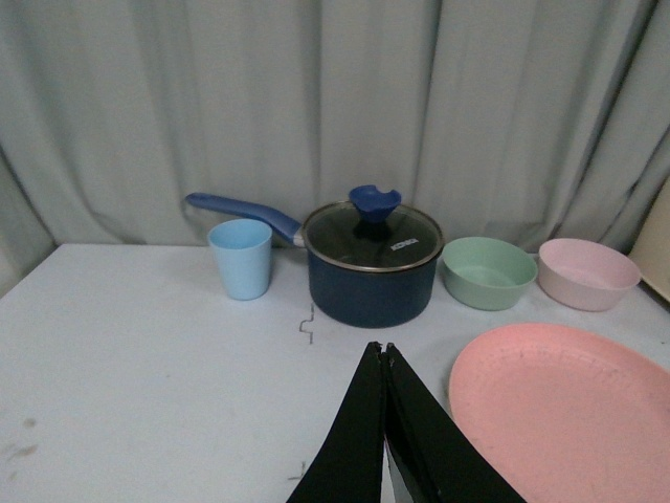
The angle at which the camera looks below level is 32°.
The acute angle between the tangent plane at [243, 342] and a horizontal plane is 0°.
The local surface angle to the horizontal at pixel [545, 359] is 20°.
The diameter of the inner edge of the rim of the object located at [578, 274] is 0.114 metres.
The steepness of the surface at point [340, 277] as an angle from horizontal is 83°.
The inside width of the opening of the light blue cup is 0.069 metres.
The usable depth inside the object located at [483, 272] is 0.043 metres.
